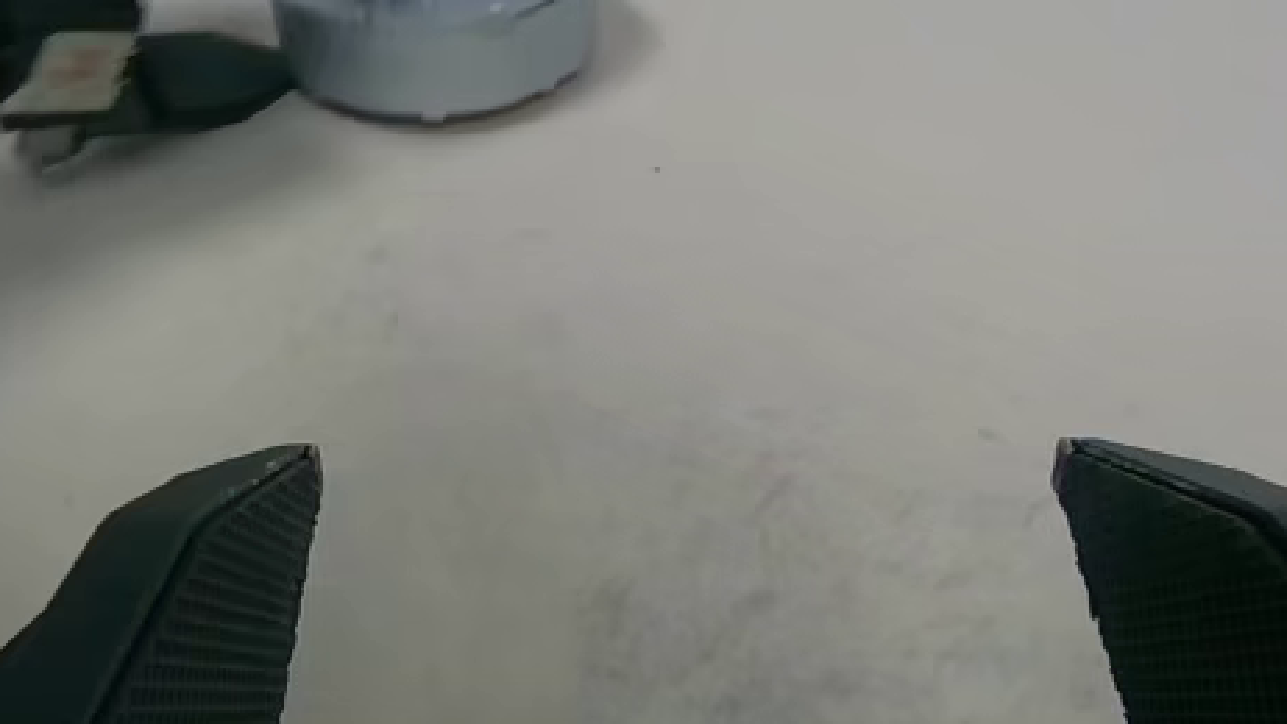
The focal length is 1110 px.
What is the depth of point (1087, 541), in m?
0.097
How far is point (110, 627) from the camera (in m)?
0.067
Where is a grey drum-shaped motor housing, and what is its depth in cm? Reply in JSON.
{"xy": [430, 6], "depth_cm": 28.2}
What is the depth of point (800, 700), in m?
0.177
